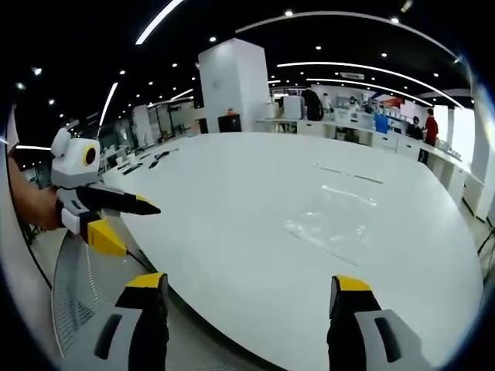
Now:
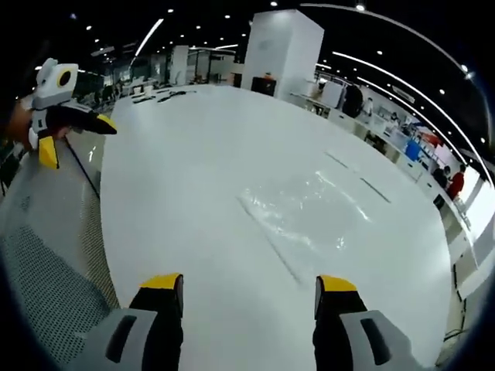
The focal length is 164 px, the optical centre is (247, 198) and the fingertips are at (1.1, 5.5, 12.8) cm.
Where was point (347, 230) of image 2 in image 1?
[365, 218]
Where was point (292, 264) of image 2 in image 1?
[349, 258]
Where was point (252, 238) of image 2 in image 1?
[310, 252]
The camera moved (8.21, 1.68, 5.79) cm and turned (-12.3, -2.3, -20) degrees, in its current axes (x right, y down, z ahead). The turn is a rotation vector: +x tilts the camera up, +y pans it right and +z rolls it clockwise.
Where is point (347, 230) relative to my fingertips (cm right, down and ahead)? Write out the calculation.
Match in image 1: (365, 218)
Lens distortion: too large to triangulate
Estimated depth ≈ 24.3 cm
Right of the camera ≈ 17.4 cm
Down from the camera ≈ 5.6 cm
From the fingertips = (right, down, depth) - fingertips = (17.4, 5.6, 24.3) - (1.1, 5.5, 12.8) = (16.3, 0.1, 11.5) cm
Between the fingers? no
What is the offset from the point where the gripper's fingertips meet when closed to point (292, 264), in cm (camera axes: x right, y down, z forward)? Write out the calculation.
Match in image 1: (349, 258)
Lens distortion: too large to triangulate
Estimated depth ≈ 19.0 cm
Right of the camera ≈ 5.7 cm
Down from the camera ≈ 8.4 cm
From the fingertips = (right, down, depth) - fingertips = (5.7, 8.4, 19.0) - (1.1, 5.5, 12.8) = (4.6, 2.9, 6.2) cm
Between the fingers? no
